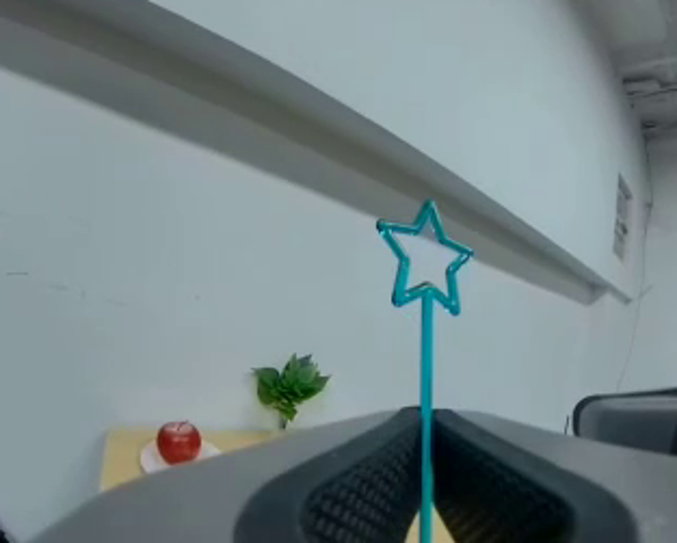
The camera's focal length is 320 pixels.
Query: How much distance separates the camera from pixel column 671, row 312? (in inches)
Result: 69.4
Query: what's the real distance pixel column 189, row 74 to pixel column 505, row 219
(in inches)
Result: 42.0
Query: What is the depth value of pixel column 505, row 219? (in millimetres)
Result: 1079
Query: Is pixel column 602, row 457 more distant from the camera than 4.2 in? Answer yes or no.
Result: no
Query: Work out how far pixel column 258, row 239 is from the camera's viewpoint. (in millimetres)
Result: 760
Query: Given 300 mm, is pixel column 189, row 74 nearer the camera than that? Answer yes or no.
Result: no
